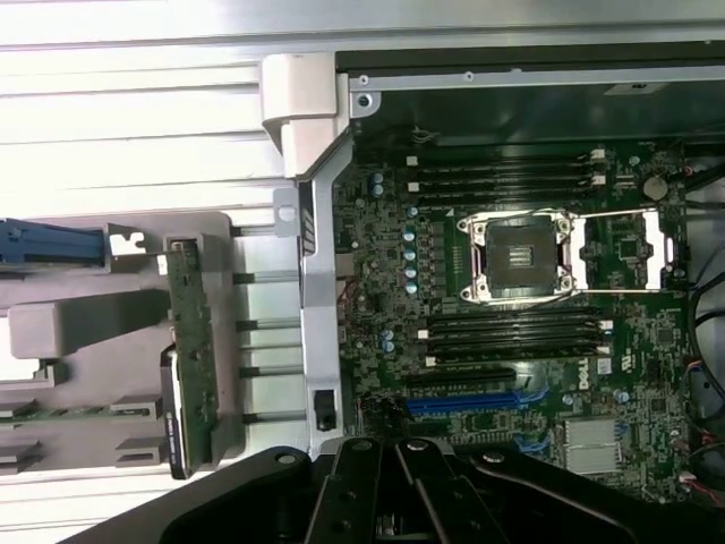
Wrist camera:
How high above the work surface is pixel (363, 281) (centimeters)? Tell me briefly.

It's 1.7 centimetres up.

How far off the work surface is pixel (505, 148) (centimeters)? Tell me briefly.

It's 1.8 centimetres up.

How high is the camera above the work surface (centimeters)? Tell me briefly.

It's 37.6 centimetres up.

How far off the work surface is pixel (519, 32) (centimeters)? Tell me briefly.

It's 0.0 centimetres up.

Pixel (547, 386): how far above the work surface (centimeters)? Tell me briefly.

It's 1.7 centimetres up.

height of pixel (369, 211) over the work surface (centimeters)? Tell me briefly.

Its height is 1.7 centimetres.

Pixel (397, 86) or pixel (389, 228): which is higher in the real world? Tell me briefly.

Pixel (397, 86) is higher.

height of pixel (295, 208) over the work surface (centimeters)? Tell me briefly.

Its height is 15.1 centimetres.

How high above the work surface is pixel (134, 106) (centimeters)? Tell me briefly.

Its height is 0.0 centimetres.

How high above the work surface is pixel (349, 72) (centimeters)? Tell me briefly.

Its height is 16.5 centimetres.

